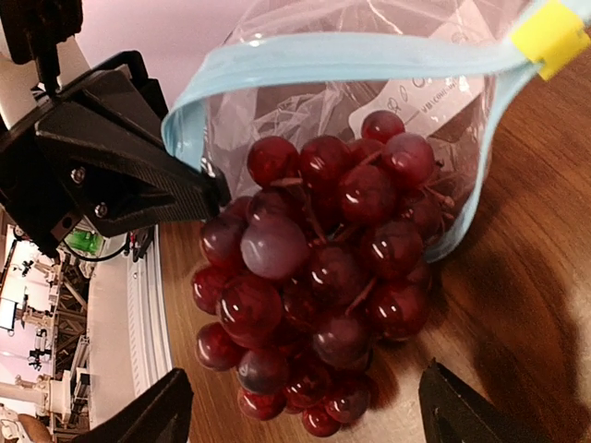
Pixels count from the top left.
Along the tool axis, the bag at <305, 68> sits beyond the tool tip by 0.5 in.
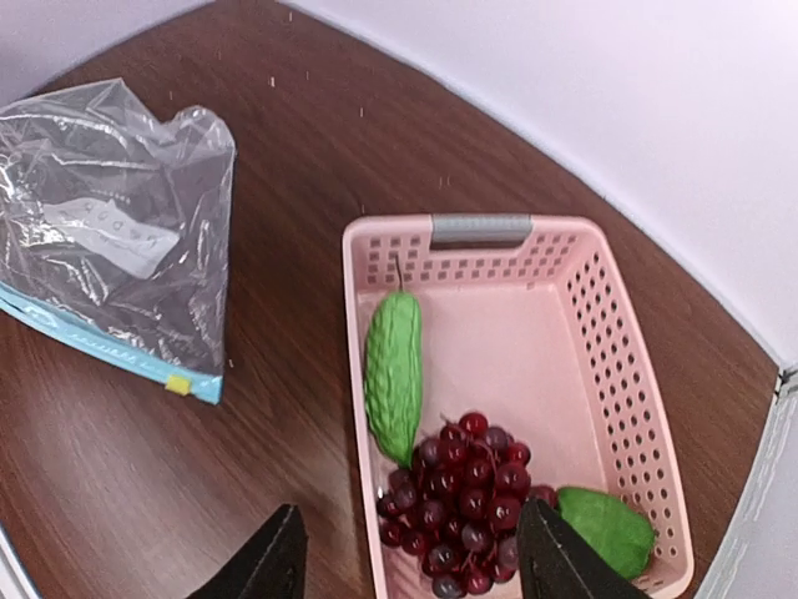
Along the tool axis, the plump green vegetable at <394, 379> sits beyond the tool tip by 7.0 in.
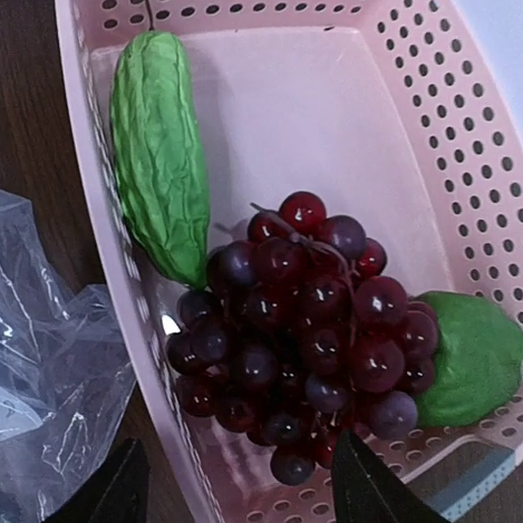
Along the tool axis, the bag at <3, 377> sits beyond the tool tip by 2.2 in.
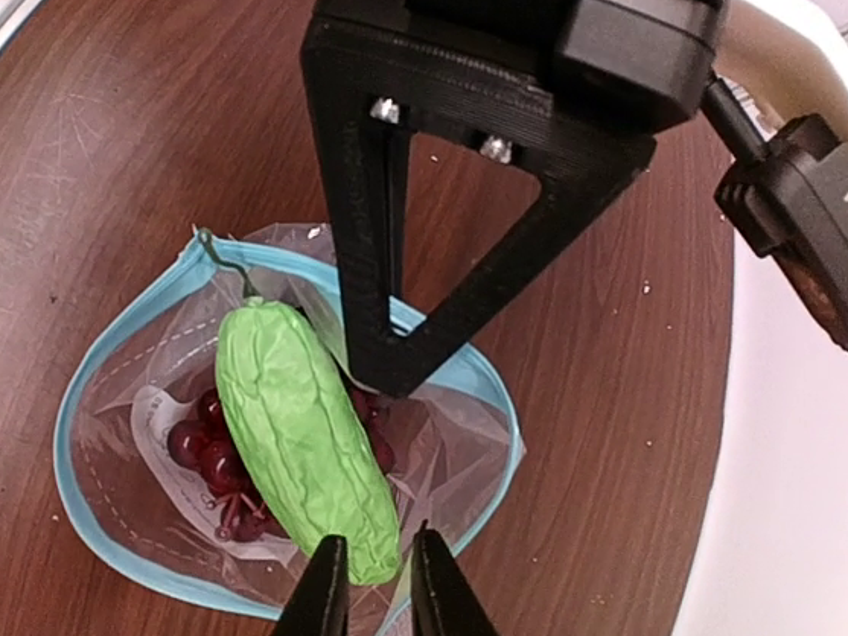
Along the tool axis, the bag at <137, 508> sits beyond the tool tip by 3.7 in.
